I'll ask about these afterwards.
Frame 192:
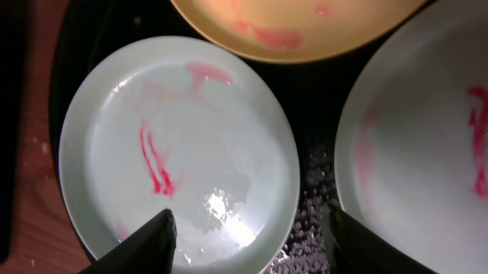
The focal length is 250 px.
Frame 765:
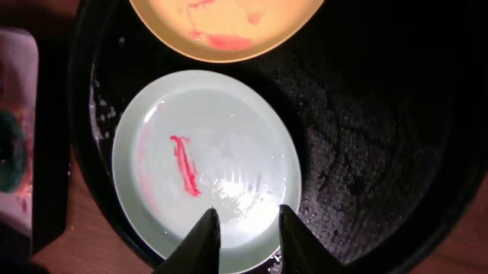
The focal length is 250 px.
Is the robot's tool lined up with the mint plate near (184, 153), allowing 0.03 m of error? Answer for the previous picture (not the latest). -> No.
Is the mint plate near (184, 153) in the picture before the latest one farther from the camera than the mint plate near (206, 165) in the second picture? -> No.
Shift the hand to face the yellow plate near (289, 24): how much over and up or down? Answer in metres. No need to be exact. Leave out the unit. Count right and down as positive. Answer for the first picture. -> [+0.03, -0.07]
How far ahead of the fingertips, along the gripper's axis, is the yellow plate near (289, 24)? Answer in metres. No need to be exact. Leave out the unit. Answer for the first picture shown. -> 0.10
